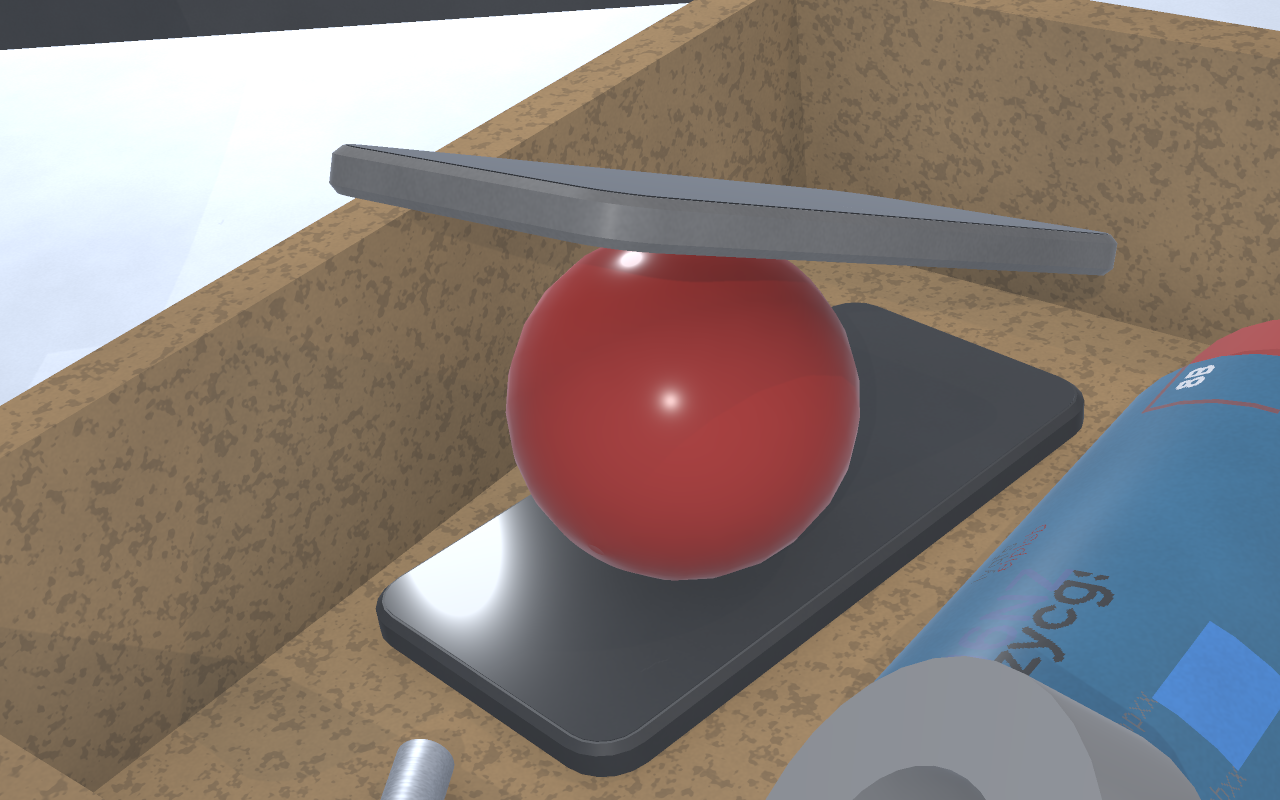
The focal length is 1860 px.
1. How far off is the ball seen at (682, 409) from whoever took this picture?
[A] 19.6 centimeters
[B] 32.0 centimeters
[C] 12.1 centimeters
[B]
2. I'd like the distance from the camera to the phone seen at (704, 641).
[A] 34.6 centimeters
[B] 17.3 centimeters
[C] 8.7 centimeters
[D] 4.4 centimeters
[A]
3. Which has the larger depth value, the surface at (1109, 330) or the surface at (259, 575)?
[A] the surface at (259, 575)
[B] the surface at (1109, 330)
[B]
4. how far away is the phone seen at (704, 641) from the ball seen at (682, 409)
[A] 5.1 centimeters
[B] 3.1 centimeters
[A]
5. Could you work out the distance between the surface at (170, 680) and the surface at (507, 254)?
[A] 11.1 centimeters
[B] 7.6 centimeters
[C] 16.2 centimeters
[A]
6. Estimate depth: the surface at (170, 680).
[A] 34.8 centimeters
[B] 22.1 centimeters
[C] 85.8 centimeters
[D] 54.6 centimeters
[A]
